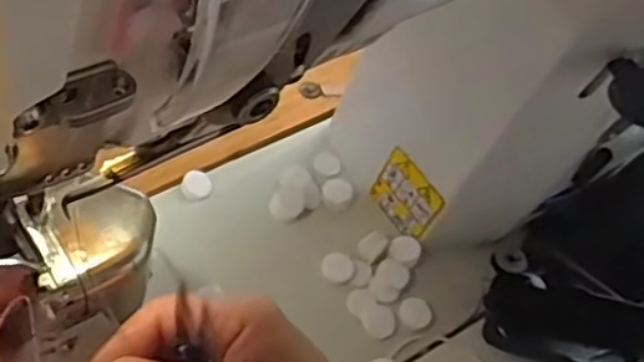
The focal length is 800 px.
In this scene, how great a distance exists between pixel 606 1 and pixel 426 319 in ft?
0.76

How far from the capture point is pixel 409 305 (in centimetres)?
52.5

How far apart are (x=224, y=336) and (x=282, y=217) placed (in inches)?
9.29

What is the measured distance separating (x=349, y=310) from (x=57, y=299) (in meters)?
0.26

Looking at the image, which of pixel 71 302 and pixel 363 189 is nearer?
pixel 71 302

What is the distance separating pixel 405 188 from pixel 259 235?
101 millimetres

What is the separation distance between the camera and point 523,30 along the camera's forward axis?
0.41 m

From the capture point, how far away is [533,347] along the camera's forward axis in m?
0.53

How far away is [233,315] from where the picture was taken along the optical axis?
1.013 feet

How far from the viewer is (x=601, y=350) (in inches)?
21.17

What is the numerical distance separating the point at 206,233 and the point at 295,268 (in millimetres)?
63

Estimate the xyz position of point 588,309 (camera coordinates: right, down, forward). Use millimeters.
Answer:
(167, 82, 543)

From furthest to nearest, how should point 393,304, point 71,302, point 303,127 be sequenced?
point 303,127 → point 393,304 → point 71,302

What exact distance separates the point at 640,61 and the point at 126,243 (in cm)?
26.7

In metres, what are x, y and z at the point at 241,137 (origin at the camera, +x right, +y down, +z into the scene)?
(-0.061, -0.032, 0.586)

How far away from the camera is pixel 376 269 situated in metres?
0.54

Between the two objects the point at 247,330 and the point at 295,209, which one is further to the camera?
the point at 295,209

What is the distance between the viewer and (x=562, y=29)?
1.285 ft

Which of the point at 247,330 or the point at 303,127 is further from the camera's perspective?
the point at 303,127

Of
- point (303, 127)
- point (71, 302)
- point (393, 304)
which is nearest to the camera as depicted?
point (71, 302)

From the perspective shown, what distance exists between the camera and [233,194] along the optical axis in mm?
542

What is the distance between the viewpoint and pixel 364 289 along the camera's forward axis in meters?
0.53

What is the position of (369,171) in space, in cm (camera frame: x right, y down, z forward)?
(3.1, -0.7, 56.8)
